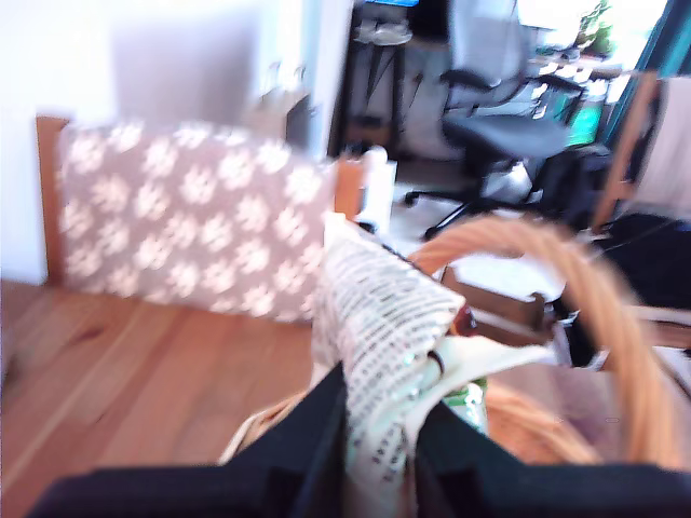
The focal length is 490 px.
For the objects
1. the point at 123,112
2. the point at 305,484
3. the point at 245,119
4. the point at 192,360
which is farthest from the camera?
the point at 245,119

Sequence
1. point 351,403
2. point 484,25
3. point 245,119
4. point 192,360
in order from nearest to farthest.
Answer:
point 351,403 → point 192,360 → point 245,119 → point 484,25

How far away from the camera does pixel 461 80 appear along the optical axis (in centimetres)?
146.5

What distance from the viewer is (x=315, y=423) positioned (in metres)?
0.094

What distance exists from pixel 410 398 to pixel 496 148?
62.98 inches

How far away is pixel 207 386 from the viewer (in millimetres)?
434

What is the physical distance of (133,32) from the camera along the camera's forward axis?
642 mm

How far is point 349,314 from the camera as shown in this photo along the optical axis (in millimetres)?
114

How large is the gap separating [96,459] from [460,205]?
1846mm

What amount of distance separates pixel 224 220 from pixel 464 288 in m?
1.251

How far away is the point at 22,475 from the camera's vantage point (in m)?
0.343

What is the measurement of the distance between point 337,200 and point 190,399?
8.47 inches

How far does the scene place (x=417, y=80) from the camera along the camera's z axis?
6.239 ft

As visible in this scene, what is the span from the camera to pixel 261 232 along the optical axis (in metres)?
0.462

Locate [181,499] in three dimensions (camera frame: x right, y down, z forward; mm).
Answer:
(-19, 26, 54)

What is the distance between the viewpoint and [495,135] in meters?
1.562

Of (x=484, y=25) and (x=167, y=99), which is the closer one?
(x=167, y=99)

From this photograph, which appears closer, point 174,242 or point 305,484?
point 305,484

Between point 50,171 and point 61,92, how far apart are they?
149 mm

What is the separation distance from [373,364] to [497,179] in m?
1.814

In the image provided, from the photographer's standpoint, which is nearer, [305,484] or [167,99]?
[305,484]

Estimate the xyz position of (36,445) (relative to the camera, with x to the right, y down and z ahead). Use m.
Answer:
(-0.236, 0.135, 0.365)

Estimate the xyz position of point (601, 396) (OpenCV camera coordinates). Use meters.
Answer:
(0.244, 0.129, 0.481)
